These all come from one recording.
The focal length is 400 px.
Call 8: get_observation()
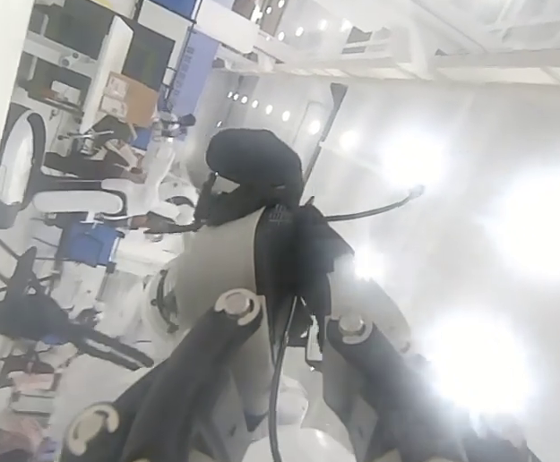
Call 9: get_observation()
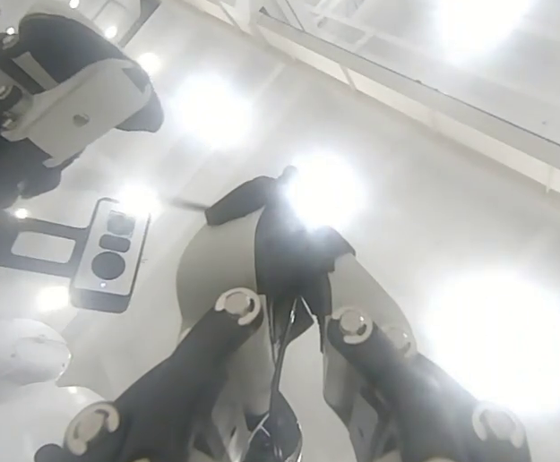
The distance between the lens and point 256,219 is 0.13 m.
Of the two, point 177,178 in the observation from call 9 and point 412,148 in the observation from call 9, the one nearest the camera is point 412,148 in the observation from call 9.
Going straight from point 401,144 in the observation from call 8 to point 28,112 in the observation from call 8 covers 4.92 m.
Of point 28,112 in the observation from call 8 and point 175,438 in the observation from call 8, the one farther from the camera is point 28,112 in the observation from call 8.
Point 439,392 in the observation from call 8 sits 0.08 m from the camera.
